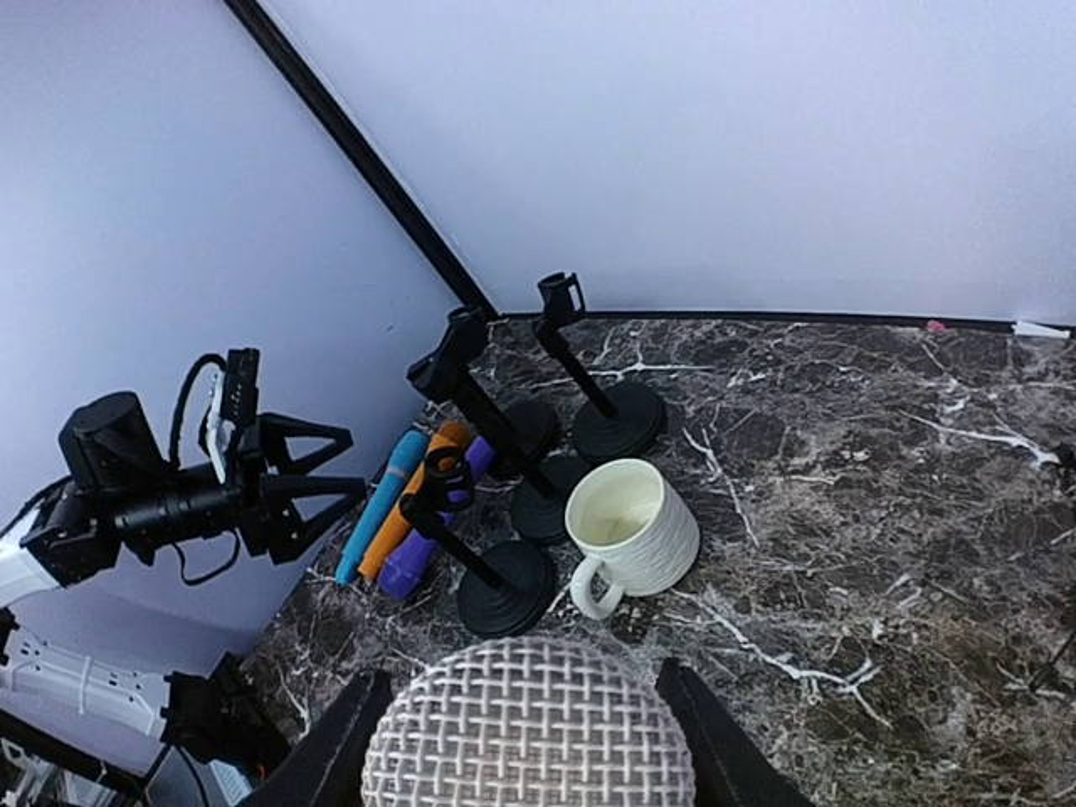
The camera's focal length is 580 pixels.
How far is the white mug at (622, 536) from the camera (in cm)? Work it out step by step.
Physical span ≈ 12.0 cm
Opposite edges: (590, 471), (651, 593)
Span in the image = √((651 - 590)² + (593 - 471)²) = 136 px
Depth = focal length · physical span / span in the image = 580 · 12.0 / 136 = 51.2 cm
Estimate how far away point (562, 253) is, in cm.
80.1
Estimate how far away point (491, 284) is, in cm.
96.9
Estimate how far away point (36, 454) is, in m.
0.561
